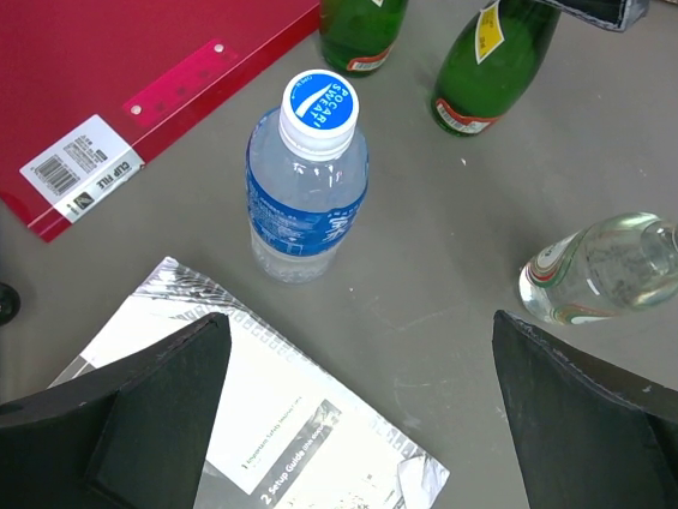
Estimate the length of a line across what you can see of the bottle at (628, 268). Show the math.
True size: about 6.0 cm
Opposite edges: (617, 216), (638, 309)
Size in the image = sqrt((638 - 617)^2 + (309 - 216)^2) = 95 px
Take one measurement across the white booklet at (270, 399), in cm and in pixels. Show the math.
True size: about 9.7 cm
Opposite edges: (223, 474), (301, 353)
Size in the image = sqrt((301 - 223)^2 + (474 - 353)^2) = 144 px
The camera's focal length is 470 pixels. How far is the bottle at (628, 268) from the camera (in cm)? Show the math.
Distance = focal length * true size / size in the image = 470 * 6.0 / 95 = 29.7 cm
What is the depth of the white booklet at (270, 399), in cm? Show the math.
Distance = focal length * true size / size in the image = 470 * 9.7 / 144 = 31.7 cm
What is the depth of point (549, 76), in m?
0.456
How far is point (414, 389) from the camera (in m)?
0.364
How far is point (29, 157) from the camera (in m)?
0.349
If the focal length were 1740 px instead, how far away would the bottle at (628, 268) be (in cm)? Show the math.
Distance = focal length * true size / size in the image = 1740 * 6.0 / 95 = 109.9 cm
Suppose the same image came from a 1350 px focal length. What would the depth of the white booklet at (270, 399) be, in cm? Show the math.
Distance = focal length * true size / size in the image = 1350 * 9.7 / 144 = 90.9 cm
